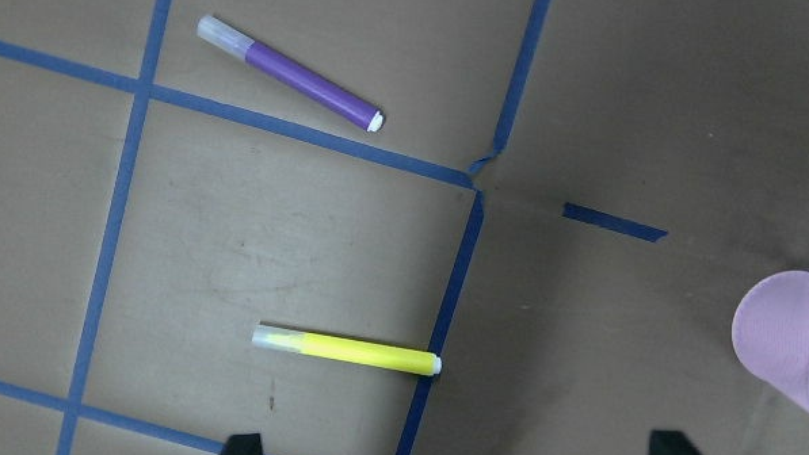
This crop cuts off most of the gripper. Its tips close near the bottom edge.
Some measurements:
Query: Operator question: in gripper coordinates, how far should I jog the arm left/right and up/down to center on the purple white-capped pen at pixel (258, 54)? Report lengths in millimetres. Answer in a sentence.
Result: Move 112 mm to the left and 134 mm up.
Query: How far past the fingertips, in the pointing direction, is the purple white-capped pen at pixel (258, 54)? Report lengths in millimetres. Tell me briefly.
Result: 264 mm ahead.
